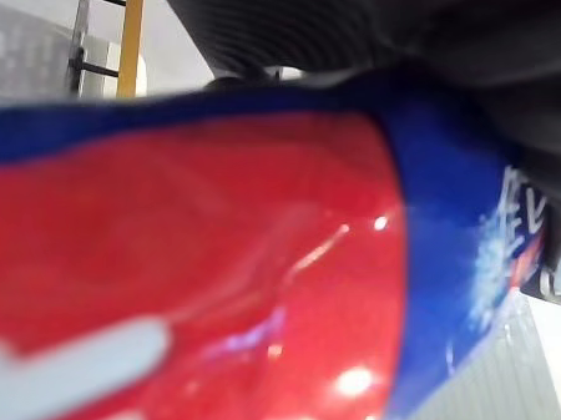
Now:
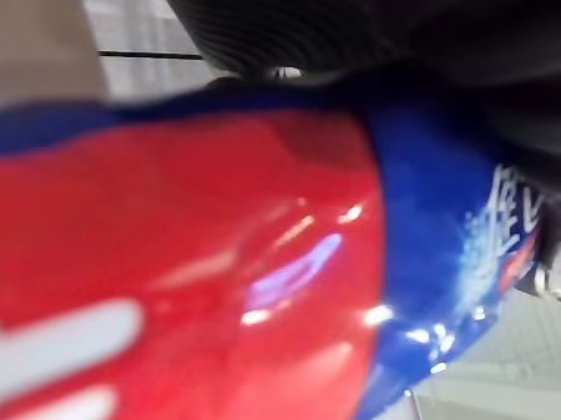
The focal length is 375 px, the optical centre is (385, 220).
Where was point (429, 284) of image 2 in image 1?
moved
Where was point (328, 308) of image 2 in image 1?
moved
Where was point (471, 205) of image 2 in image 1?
moved
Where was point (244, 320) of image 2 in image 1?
moved
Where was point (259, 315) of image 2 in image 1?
moved
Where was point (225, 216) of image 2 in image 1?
moved
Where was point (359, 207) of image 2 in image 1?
moved
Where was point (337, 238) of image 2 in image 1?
moved
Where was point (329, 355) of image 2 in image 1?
moved
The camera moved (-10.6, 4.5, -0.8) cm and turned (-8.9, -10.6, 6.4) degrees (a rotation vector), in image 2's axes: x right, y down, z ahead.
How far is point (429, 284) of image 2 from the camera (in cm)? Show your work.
Same point in image 1: it moved, so can't triangulate
Depth ≈ 6.0 cm
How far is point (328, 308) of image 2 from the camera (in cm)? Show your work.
Same point in image 1: it moved, so can't triangulate
Depth ≈ 5.2 cm
